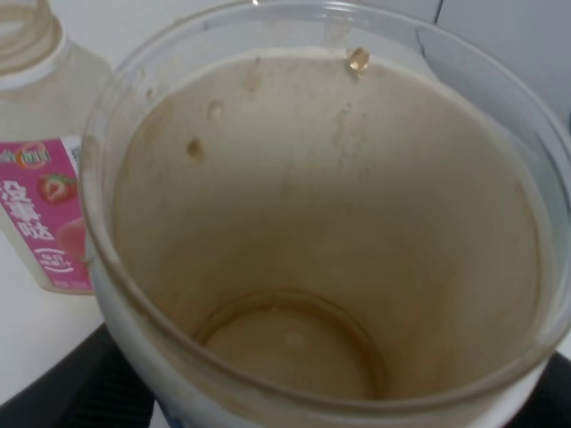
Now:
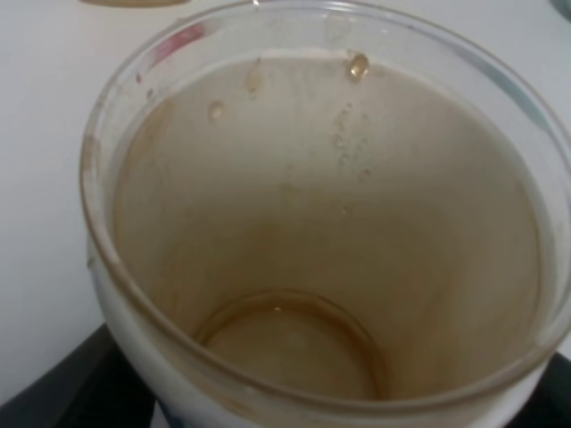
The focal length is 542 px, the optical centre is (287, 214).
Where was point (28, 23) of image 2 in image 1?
out of view
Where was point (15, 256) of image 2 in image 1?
out of view
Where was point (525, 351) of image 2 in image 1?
on the gripper
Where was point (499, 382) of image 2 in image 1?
on the gripper
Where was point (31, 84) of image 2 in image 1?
out of view
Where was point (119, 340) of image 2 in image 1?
on the gripper
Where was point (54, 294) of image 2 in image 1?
out of view
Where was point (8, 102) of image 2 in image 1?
out of view
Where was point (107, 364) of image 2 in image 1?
on the gripper
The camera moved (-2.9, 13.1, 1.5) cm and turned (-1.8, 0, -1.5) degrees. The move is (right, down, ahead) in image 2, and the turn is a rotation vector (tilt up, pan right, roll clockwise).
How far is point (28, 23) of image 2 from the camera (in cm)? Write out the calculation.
In image 1: out of view, so can't triangulate
Estimated depth ~ 25.0 cm
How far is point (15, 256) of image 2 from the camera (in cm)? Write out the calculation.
In image 1: out of view, so can't triangulate
Estimated depth ~ 17.8 cm
